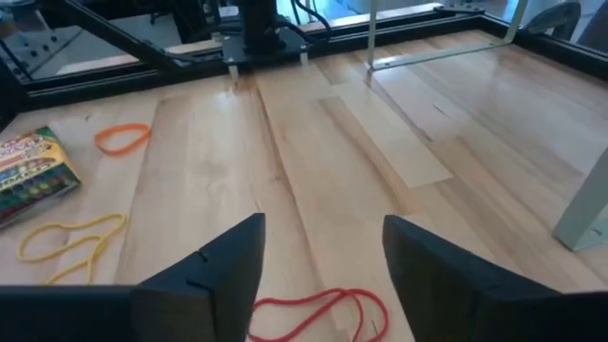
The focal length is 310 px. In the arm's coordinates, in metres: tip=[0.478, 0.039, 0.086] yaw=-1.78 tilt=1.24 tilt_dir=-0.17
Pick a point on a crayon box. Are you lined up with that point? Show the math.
Crayon box: pixel (39, 177)
Spot straight below the gripper: (338, 340)
Error right in the picture ~ -0.255 m
Error up in the picture ~ 0.135 m
Picture right, in the arm's axes = (cos(yaw), sin(yaw)) = (cos(-1.78), sin(-1.78)) = (-0.208, -0.978)
Picture up, in the arm's axes = (-sin(yaw), cos(yaw)) = (0.978, -0.208)
Move = error right * picture right + error up * picture up = -0.255 * (-0.208, -0.978) + 0.135 * (0.978, -0.208) = (0.185, 0.221) m
New position = tip + move = (0.478, 0.039) + (0.185, 0.221) = (0.663, 0.260) m
Distance to move = sqrt(0.185**2 + 0.221**2) = 0.288 m
Lined up (within 0.02 m)? 0.288 >= 0.02, so no
